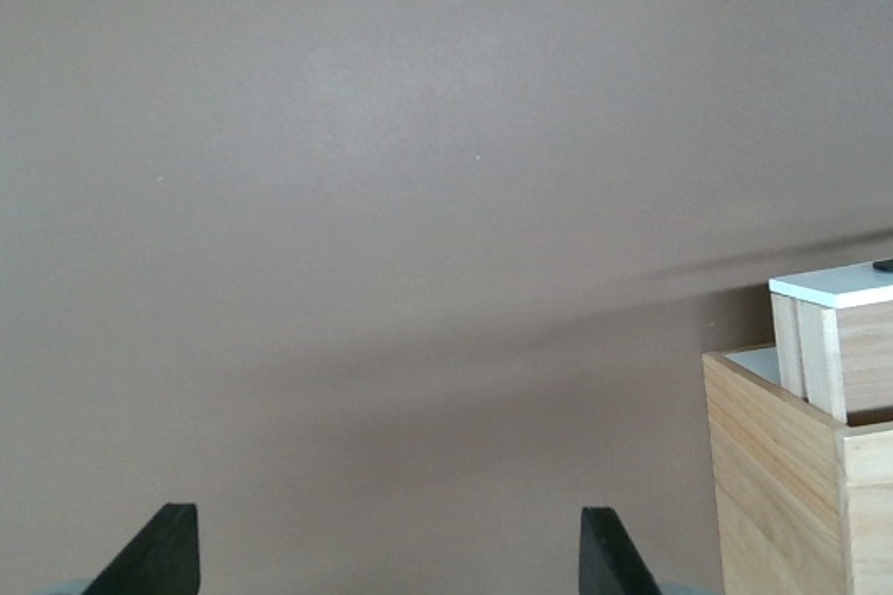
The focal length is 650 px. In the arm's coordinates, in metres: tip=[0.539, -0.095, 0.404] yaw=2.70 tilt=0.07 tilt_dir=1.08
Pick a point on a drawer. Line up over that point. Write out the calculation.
Drawer: pixel (870, 342)
Going straight down, the gripper lands at: (422, 273)
Offset right in the picture: about 0.313 m
Offset up in the picture: about -0.035 m
Picture right, in the arm's axes = (cos(yaw), sin(yaw)) = (cos(2.70), sin(2.70)) = (-0.904, 0.427)
Picture up, in the arm's axes = (-sin(yaw), cos(yaw)) = (-0.427, -0.904)
Move = offset right * picture right + offset up * picture up = 0.313 * (-0.904, 0.427) + (-0.035) * (-0.427, -0.904) = (-0.268, 0.165) m
Goal = tip + move = (0.539, -0.095) + (-0.268, 0.165) = (0.271, 0.070) m
Length of the move = sqrt((-0.268)^2 + 0.165^2) = 0.315 m
Already lined up (within 0.02 m)? 0.315 >= 0.02, so no
